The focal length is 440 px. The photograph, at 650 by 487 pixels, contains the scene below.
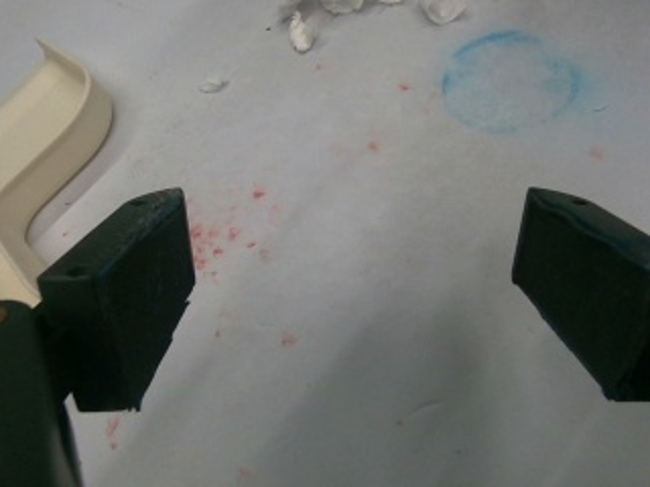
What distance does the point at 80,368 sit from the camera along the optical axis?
2.90 inches

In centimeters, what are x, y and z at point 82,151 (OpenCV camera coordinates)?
(-10.9, -4.1, 19.8)

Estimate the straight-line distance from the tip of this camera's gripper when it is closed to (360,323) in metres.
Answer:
0.037

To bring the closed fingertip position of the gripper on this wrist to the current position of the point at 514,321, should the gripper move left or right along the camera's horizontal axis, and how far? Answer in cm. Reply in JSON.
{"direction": "right", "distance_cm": 4.5}

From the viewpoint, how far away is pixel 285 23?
0.211 metres

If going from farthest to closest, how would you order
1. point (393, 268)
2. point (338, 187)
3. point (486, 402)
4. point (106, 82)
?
point (106, 82) → point (338, 187) → point (393, 268) → point (486, 402)

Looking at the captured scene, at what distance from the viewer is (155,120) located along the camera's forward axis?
20.5 centimetres

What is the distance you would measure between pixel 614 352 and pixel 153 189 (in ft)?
0.552

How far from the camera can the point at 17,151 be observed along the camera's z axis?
22.4 cm

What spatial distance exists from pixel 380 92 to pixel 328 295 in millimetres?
85

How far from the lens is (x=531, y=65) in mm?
156

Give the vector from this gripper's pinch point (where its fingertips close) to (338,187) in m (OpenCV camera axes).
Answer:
(-0.002, -0.015, 0.049)

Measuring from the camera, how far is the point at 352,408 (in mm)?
120

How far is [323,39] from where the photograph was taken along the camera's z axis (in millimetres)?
196

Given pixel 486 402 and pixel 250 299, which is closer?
pixel 486 402

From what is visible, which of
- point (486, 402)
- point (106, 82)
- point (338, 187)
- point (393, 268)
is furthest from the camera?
point (106, 82)

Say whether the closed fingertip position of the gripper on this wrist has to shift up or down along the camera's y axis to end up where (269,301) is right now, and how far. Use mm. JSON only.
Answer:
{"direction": "down", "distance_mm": 23}

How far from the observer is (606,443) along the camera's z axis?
100 millimetres

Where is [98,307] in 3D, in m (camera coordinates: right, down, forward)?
(-0.036, 0.010, 0.070)

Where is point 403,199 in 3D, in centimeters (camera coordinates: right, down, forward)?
(2.6, -1.4, 14.6)

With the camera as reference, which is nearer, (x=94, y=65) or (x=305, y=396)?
(x=305, y=396)

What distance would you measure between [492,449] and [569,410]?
21mm

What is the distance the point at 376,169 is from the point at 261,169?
0.046 meters

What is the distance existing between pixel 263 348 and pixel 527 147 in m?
0.106

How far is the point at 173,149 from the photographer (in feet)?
0.630

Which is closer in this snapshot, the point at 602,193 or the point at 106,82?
the point at 602,193

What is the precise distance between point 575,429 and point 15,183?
21.5 cm
